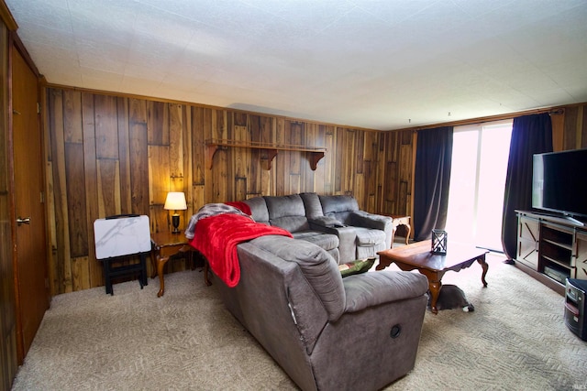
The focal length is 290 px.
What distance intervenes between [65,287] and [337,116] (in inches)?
163

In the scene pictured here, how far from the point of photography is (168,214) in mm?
3613

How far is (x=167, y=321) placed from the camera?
2510 mm

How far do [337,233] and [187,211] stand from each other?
6.75ft

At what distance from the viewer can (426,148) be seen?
5.23 metres

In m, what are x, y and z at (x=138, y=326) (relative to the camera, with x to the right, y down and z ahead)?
(-1.32, 1.11, 2.43)

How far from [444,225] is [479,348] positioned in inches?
126

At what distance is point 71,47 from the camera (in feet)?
6.86

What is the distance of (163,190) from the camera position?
3.58 m

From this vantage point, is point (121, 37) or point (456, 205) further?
point (456, 205)

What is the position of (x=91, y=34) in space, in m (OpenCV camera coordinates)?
(-1.33, -1.06, 1.88)

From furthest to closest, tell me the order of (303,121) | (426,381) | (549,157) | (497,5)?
(303,121)
(549,157)
(426,381)
(497,5)

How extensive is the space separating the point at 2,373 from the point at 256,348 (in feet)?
4.73

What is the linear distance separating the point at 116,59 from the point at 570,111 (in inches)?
200

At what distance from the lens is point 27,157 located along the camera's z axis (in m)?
2.27

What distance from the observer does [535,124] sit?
3.88 meters

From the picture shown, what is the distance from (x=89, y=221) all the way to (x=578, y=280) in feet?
15.9

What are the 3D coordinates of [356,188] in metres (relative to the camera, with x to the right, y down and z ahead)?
(1.24, -0.14, 5.64)

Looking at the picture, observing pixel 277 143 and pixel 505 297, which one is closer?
pixel 505 297

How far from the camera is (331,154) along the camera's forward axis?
5203 millimetres

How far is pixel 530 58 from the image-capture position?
2.17 metres

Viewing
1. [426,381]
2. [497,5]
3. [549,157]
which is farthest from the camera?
[549,157]

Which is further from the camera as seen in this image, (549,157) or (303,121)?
(303,121)
